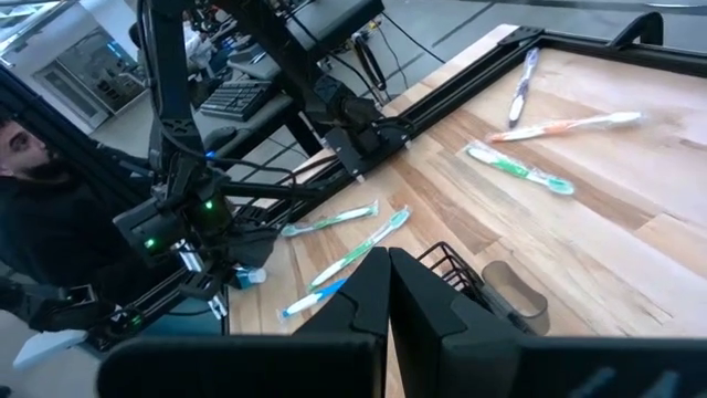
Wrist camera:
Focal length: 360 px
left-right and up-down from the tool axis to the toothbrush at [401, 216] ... right: 6 cm, down: 15 cm
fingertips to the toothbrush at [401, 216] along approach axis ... 40 cm
